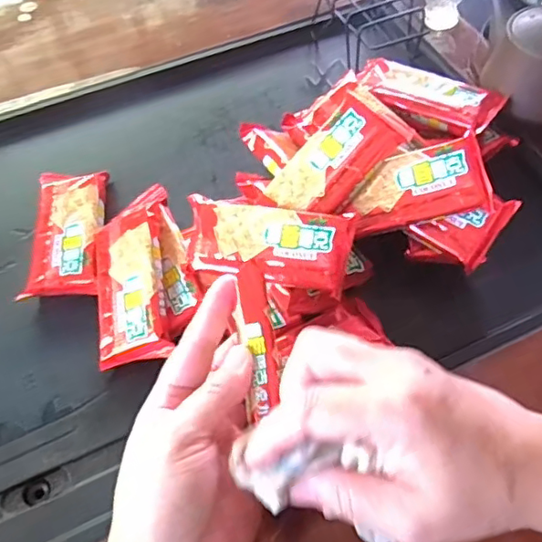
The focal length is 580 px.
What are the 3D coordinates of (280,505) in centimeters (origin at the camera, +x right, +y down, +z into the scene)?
(0.5, 10.7, 26.4)

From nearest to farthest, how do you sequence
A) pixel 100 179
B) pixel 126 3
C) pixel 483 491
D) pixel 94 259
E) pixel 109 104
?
pixel 483 491 → pixel 94 259 → pixel 100 179 → pixel 109 104 → pixel 126 3

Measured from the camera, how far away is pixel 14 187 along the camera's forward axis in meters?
0.507

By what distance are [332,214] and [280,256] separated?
4.4 cm

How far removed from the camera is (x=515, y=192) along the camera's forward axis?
0.481 meters

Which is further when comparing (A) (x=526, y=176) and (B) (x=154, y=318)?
(A) (x=526, y=176)

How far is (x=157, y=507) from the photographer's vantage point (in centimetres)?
25.1

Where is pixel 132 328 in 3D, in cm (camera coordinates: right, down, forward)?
(-9.3, 3.8, 39.4)

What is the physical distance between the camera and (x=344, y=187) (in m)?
0.393

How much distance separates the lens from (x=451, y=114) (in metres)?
0.455

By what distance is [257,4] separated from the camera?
62.7 cm

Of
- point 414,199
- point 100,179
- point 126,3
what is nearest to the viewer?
point 414,199

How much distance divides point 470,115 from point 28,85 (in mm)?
419

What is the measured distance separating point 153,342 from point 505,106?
337 millimetres

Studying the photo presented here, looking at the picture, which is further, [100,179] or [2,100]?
[2,100]

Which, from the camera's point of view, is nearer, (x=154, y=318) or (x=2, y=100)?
(x=154, y=318)

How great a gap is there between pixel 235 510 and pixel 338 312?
0.530ft

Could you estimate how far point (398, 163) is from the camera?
399 mm

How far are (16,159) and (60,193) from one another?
0.079m

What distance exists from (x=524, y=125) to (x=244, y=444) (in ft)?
1.189

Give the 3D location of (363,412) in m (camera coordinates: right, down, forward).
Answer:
(0.039, 0.059, 0.241)

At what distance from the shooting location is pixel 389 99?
1.550 feet

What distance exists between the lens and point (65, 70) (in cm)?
58.2
